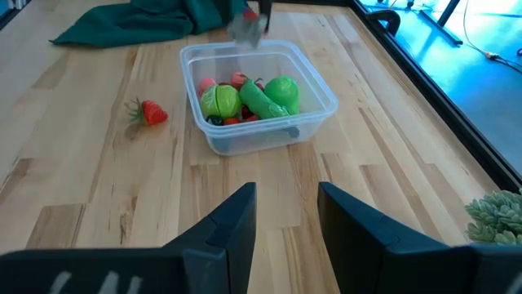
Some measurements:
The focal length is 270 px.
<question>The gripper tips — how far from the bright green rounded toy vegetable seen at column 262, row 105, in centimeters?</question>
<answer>24 cm</answer>
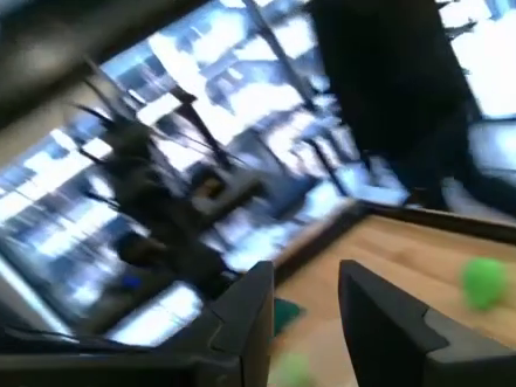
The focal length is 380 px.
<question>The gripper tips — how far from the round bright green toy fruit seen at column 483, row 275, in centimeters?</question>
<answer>41 cm</answer>
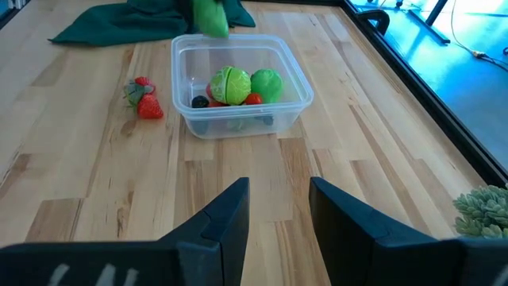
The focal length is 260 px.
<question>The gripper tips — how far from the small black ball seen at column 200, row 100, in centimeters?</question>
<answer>27 cm</answer>
